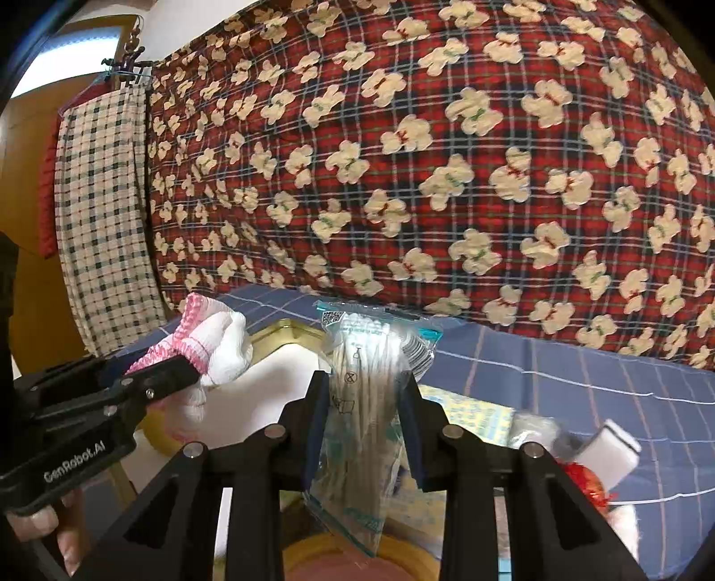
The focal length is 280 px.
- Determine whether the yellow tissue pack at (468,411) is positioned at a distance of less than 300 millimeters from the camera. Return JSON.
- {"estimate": true}
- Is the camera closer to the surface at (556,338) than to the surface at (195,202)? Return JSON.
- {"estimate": true}
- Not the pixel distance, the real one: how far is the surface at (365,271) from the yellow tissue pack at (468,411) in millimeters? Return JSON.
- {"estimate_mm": 320}
